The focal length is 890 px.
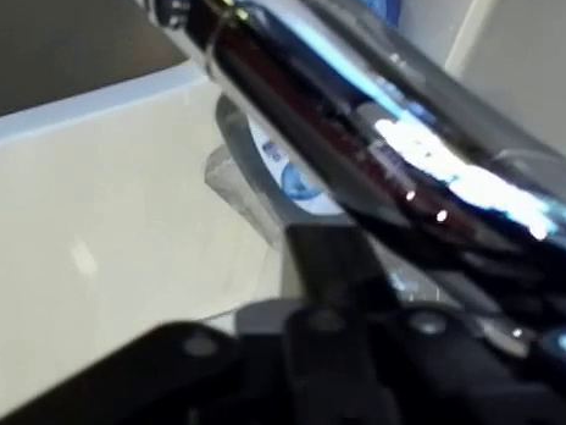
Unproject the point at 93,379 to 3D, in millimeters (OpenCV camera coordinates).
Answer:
(-24, 21, 110)

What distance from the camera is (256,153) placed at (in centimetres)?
59.7

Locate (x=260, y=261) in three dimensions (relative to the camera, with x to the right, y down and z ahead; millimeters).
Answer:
(-23, 46, 845)

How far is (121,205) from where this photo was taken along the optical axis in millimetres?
659

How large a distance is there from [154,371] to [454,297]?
0.071 metres

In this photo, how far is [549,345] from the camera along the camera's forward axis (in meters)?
0.127

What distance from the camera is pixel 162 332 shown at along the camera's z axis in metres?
0.121

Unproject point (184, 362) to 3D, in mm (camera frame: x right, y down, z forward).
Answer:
(-13, 19, 115)

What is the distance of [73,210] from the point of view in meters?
0.633

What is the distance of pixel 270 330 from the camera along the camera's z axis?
13.7 cm

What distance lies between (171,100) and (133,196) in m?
0.092

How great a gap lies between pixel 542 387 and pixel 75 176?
524 mm

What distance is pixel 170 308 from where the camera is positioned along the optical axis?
820 mm

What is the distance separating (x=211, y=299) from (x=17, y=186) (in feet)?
1.016

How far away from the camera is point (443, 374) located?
118 mm

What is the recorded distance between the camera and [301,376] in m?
0.110
